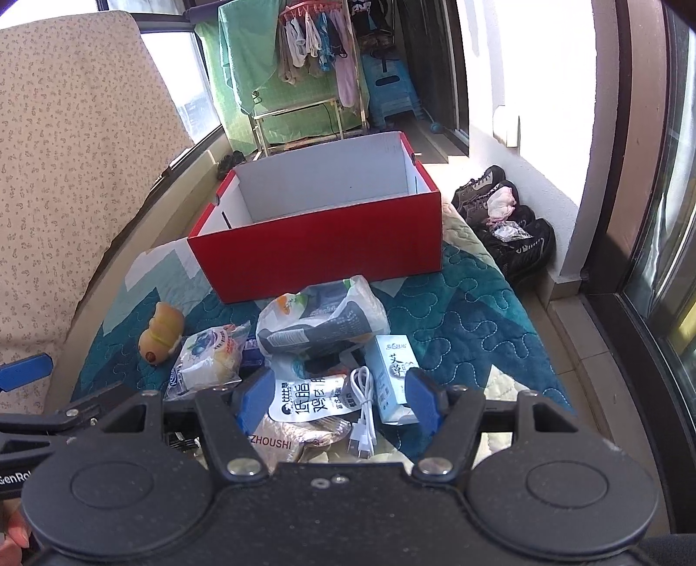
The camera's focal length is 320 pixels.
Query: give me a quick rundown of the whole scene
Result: A gripper is reaching over a teal and white quilt on what looks like a sunny enclosed balcony. Various small items, including plastic packets and a carton, are grouped in front of a large red box with a white interior. Laundry hangs on a rack at the back, and shoes and a black bag sit on the floor to the right.
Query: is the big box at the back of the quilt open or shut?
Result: The big box is open at the top.
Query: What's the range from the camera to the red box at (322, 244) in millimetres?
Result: Approx. 389 mm
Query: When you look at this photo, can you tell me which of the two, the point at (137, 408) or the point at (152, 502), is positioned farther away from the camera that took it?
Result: The point at (137, 408)
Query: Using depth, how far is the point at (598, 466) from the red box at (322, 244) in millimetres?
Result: Approx. 368 mm
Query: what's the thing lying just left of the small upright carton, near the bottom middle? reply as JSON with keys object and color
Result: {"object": "bundled cable", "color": "white"}
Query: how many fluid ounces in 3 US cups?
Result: 24 US fl oz
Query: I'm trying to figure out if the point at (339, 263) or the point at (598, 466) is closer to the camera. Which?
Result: The point at (598, 466)
